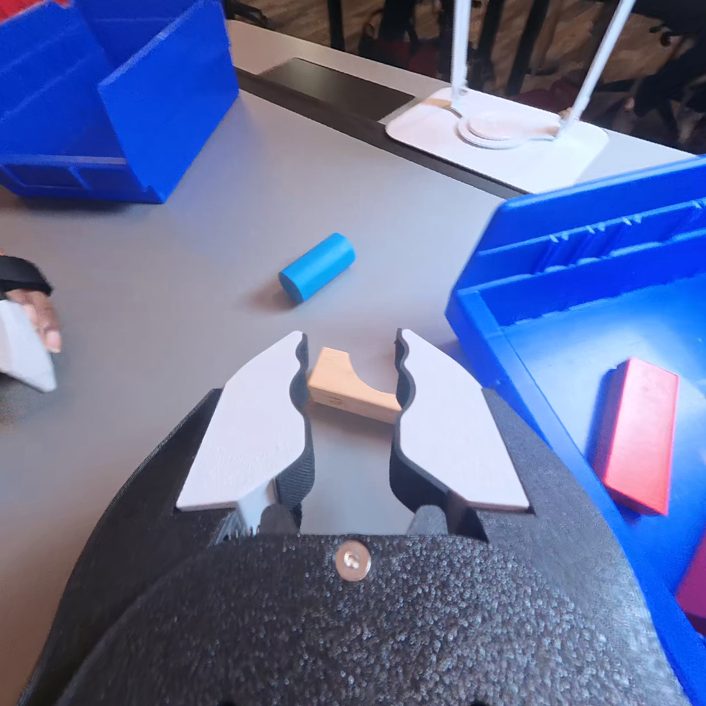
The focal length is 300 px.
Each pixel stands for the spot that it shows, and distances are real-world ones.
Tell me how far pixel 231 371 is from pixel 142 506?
6.64 inches

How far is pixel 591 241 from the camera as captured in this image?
6.88 inches

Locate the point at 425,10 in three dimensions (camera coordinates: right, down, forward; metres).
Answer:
(0.574, -2.692, 2.328)

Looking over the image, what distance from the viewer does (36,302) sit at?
19.8 cm

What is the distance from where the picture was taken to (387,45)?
1.666 m

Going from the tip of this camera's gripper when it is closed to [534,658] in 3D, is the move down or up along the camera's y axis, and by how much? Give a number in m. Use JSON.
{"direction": "down", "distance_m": 0.049}

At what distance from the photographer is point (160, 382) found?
0.220 metres

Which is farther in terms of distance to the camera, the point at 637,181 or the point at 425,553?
the point at 637,181

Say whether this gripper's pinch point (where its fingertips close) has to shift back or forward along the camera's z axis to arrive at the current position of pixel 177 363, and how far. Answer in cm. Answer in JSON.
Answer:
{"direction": "forward", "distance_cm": 8.3}

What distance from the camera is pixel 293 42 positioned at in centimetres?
54.5

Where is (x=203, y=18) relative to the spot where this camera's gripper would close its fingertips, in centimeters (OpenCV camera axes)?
(-17.0, -37.3, 19.4)

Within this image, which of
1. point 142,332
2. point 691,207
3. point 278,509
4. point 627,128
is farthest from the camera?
point 627,128

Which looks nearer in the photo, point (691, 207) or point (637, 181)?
point (637, 181)

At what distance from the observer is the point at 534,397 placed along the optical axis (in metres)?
0.149

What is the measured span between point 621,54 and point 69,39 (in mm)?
3380

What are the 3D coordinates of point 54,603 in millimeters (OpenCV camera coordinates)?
(-160, 134, 158)

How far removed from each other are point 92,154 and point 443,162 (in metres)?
0.436

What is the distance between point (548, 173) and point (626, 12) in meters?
0.114

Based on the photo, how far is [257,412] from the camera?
0.084m

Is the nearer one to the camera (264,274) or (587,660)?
(587,660)

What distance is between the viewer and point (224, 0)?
96.29 inches

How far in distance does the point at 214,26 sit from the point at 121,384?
0.443m

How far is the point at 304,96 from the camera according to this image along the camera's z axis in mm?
437

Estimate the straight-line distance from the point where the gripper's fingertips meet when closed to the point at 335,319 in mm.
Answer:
100

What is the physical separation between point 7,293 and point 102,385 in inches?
3.01

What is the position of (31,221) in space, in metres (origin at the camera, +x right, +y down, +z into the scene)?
(-0.346, -0.141, 0.319)

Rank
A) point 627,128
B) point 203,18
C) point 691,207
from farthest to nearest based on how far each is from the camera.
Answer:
1. point 627,128
2. point 203,18
3. point 691,207
